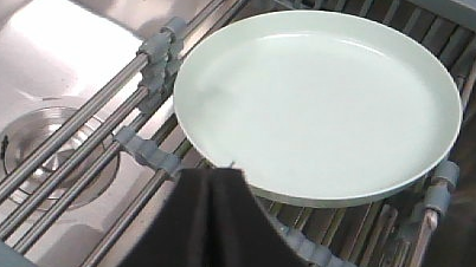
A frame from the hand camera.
Prompt: Is a gripper opening of 20 cm wide enough to fit around the glossy round plate near (333,110)?
Response: Yes

Prompt: Camera stays still; the glossy round plate near (333,110) moves. Right or left to be horizontally centred?
Response: left

